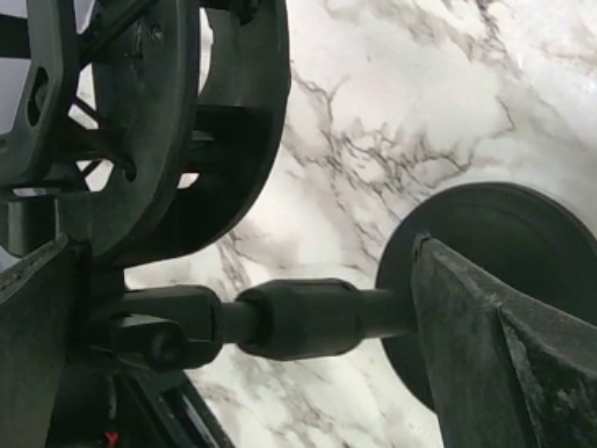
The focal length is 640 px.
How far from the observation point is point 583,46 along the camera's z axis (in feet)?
0.891

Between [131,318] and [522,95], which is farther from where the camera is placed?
[522,95]

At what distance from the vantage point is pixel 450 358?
4.97 inches

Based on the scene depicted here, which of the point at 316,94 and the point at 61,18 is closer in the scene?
the point at 61,18

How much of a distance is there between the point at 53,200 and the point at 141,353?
39 mm

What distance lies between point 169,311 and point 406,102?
210mm

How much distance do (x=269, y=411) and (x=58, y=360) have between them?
265mm

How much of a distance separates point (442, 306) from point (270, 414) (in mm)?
276

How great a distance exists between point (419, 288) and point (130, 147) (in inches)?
2.90

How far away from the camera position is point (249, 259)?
1.322 feet

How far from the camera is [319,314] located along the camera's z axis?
0.644 feet

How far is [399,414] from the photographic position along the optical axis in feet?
1.073

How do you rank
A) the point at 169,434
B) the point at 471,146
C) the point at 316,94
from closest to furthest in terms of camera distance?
1. the point at 471,146
2. the point at 316,94
3. the point at 169,434

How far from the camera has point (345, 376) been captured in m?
0.350

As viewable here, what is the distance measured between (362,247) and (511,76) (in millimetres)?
115

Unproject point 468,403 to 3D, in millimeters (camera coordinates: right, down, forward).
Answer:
(30, 31, 116)

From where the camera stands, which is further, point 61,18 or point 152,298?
point 152,298

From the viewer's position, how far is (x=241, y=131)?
12.6 cm

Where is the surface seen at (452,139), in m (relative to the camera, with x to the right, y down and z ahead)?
(0.074, -0.041, 0.311)

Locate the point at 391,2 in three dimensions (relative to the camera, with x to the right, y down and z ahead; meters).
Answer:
(0.050, -0.119, 0.337)

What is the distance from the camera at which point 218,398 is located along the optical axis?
41.6cm

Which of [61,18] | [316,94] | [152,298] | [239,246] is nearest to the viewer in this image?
[61,18]

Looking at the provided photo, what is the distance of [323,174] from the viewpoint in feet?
1.197
